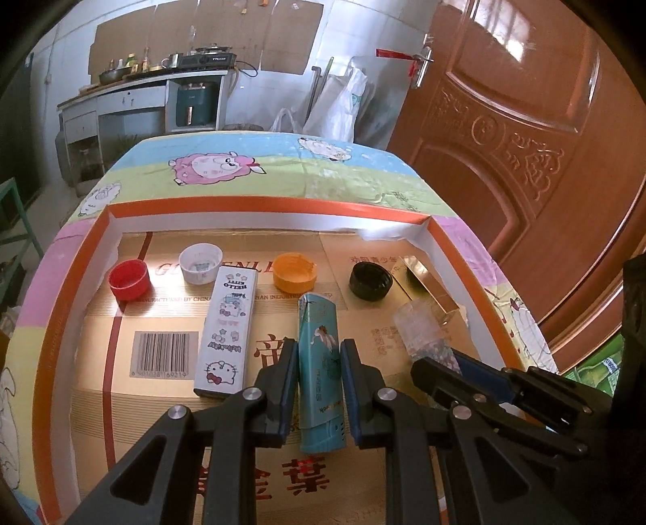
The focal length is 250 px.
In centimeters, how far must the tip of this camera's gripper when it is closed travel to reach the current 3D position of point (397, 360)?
5.1

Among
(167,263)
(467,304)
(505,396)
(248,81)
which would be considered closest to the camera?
(505,396)

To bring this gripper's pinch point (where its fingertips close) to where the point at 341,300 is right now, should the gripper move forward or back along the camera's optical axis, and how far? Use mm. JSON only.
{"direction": "forward", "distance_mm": 35}

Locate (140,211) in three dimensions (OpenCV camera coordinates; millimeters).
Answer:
(-143, -56, 153)

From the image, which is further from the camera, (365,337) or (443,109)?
(443,109)

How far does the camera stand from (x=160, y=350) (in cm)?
11.2

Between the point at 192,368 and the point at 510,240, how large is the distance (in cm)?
63.7

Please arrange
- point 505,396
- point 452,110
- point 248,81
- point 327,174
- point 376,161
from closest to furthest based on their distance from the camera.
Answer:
point 505,396
point 327,174
point 376,161
point 452,110
point 248,81

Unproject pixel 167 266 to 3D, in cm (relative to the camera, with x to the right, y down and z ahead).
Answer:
(-10.9, -1.1, 15.2)

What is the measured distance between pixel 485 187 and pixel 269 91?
1631 mm

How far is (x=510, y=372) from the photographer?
10.7 cm

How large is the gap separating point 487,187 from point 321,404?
651 mm

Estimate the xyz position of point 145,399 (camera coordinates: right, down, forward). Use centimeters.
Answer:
(-9.0, 6.0, 9.3)

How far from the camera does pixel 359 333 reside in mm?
151

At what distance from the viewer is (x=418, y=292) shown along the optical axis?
18.5 centimetres

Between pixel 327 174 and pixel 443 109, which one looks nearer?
pixel 327 174

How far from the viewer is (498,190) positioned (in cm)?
46.7

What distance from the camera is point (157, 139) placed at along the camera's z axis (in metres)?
0.327

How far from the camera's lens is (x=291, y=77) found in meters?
1.340

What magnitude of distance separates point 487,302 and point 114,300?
27.3 centimetres

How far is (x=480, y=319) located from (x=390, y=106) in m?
1.429

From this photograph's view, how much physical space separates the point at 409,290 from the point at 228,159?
280 mm

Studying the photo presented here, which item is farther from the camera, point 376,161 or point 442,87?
point 442,87

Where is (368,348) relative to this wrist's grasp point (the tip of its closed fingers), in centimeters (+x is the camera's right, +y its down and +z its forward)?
(2.9, 0.5, 1.5)

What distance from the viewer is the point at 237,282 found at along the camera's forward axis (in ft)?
0.451

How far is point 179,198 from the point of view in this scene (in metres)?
0.158

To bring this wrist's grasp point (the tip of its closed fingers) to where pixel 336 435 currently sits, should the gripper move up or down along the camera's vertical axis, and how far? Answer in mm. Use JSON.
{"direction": "down", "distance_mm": 35}
